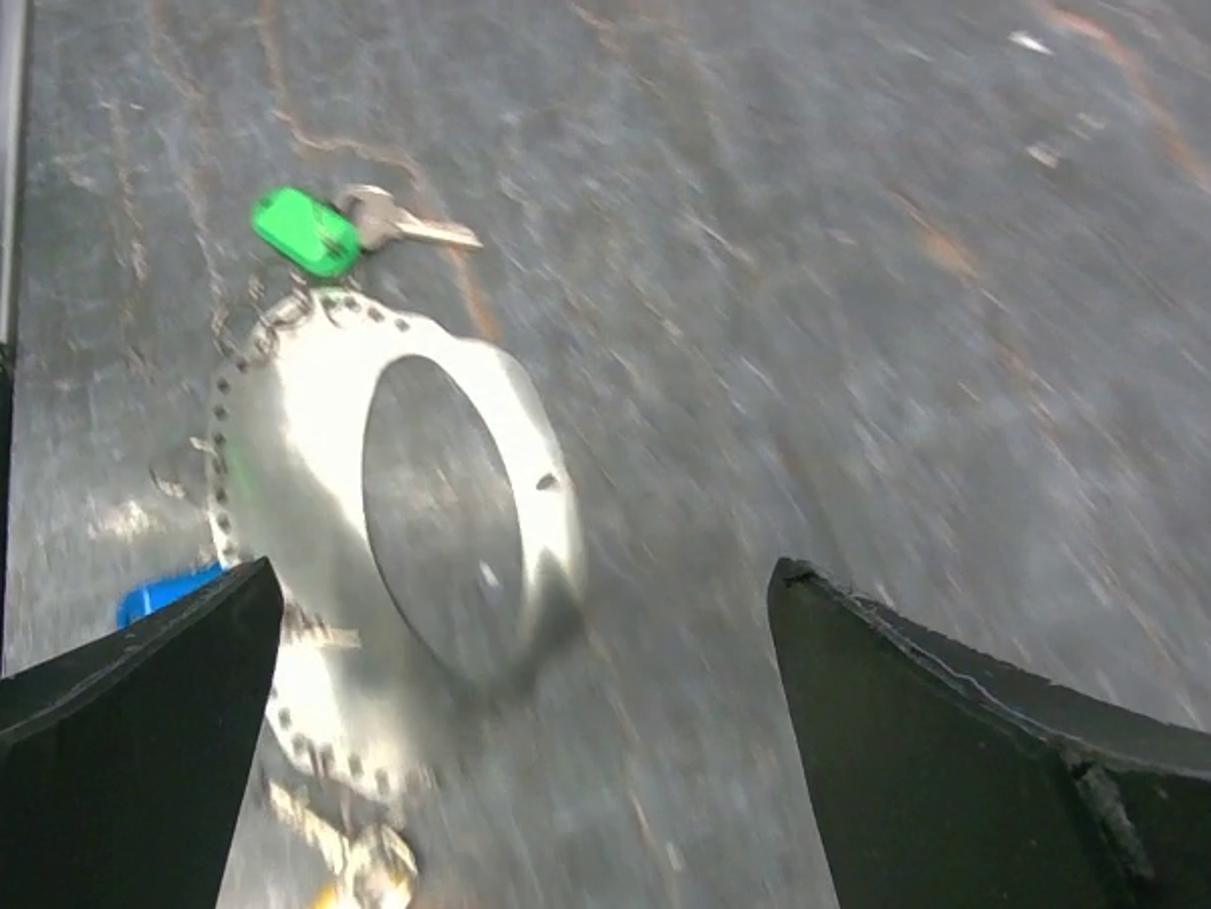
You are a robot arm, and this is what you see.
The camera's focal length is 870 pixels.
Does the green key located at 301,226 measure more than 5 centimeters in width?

no

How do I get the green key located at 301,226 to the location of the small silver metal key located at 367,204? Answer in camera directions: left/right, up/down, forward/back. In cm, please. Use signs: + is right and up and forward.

2.2, 1.0, 0.8

